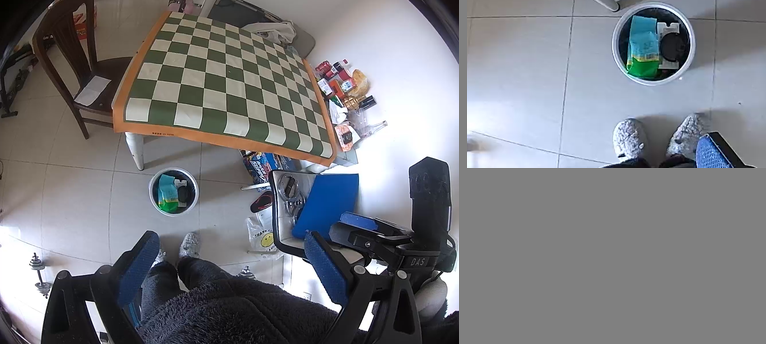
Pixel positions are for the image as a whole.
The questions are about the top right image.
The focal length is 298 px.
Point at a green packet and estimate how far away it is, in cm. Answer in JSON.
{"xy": [643, 48], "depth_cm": 85.8}
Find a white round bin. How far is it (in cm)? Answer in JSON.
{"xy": [616, 44], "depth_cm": 90.0}
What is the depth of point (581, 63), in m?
1.226
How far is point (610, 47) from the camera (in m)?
1.185
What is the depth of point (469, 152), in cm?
141.2
